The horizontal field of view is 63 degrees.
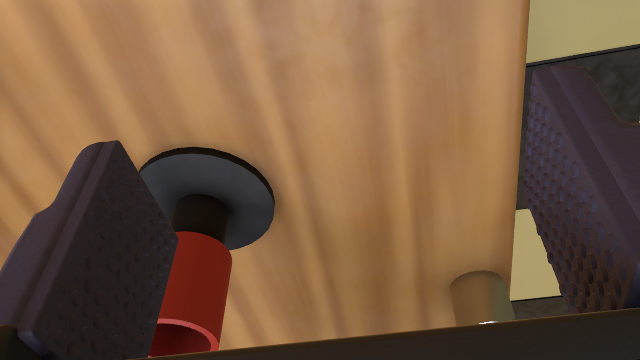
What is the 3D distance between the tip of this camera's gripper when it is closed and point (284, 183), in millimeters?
292

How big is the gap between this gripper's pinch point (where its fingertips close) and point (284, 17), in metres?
0.216

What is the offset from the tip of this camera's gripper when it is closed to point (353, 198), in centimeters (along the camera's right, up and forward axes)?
(2.5, -1.9, 30.1)

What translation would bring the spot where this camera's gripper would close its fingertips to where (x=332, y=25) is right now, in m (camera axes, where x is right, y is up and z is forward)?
(0.005, 0.093, 0.196)

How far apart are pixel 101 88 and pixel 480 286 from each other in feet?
1.191

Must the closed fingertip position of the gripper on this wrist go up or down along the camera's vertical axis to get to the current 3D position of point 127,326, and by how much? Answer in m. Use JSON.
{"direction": "down", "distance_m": 0.036}

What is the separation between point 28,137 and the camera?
15.35 inches

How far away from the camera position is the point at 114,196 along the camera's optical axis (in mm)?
120

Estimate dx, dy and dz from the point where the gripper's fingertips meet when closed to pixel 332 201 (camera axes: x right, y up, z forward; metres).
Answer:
(0.008, -0.021, 0.304)

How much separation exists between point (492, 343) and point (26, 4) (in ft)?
1.141

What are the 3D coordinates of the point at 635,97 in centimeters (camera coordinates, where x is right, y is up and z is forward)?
(77.6, 20.3, 128.9)

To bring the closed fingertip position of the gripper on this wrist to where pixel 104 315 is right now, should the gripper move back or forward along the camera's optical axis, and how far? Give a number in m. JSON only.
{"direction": "back", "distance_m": 0.022}

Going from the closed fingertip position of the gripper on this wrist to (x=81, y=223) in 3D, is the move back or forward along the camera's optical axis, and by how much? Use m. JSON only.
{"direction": "back", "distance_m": 0.025}

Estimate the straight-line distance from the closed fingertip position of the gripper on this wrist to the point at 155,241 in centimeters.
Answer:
4.9

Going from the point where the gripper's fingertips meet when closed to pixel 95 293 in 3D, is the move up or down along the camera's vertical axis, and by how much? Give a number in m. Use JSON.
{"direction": "down", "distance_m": 0.027}

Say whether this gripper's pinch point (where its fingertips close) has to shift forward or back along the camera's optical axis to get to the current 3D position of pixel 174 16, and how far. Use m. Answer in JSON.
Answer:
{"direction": "forward", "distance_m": 0.192}

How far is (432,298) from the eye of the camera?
1.745 feet

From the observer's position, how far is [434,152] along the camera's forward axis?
1.306 feet

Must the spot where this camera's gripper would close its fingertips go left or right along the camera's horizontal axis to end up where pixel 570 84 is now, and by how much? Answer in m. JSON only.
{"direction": "right", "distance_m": 0.047}

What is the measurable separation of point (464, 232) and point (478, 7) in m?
0.210
